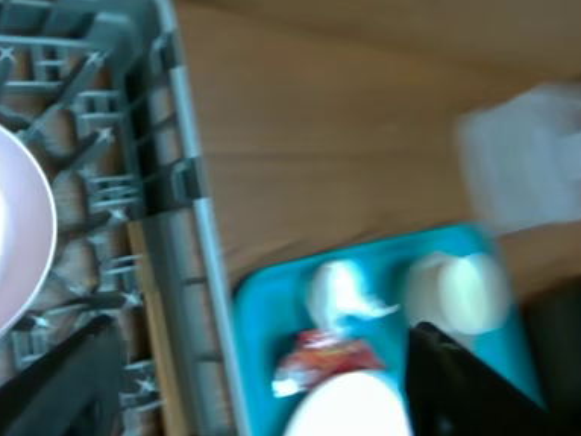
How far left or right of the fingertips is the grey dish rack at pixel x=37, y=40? left 6.9 inches
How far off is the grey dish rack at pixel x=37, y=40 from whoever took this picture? ~14.7 inches
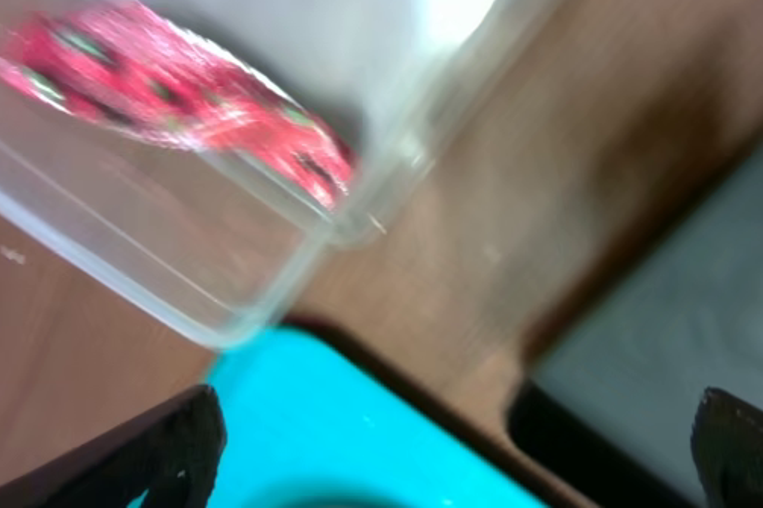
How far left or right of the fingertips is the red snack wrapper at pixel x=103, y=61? left 5.6 inches
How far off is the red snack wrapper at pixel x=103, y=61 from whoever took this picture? ~7.8 inches
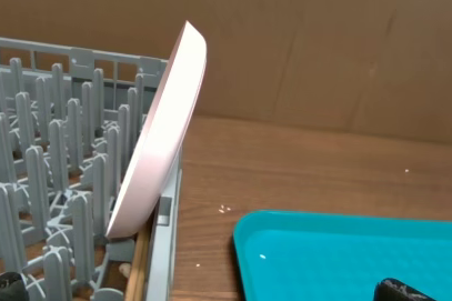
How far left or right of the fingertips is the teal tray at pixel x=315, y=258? right 4.4 inches
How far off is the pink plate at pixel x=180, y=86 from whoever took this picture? ~9.1 inches
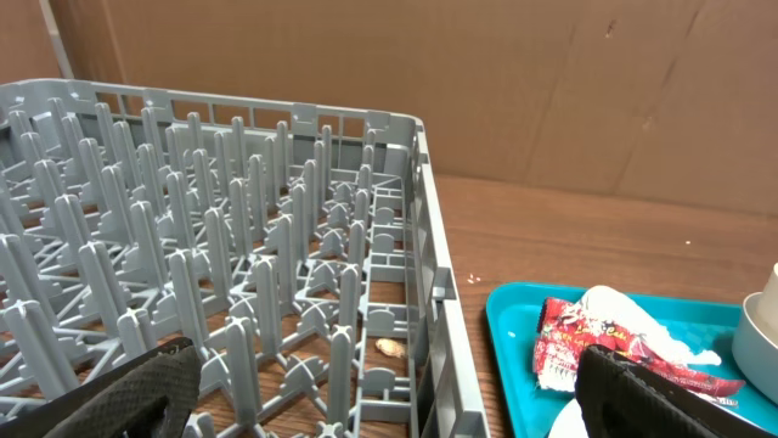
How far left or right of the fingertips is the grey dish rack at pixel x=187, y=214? left 7.1 inches
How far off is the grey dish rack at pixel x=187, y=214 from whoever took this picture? ~13.7 inches
